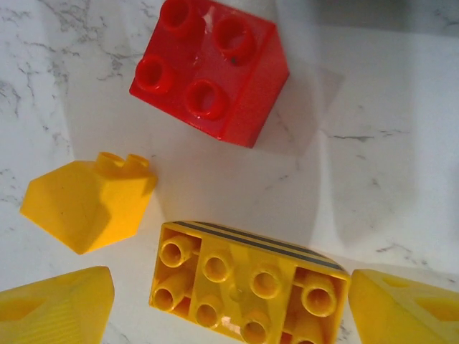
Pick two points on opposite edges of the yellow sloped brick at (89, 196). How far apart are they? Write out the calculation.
Physical size ≈ 3.4 cm
Edge pixels: (76, 161), (107, 245)
Size in pixels = √((107 - 76)² + (245 - 161)²) = 90 px
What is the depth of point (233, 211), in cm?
11.2
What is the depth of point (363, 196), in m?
0.097
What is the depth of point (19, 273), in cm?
14.7
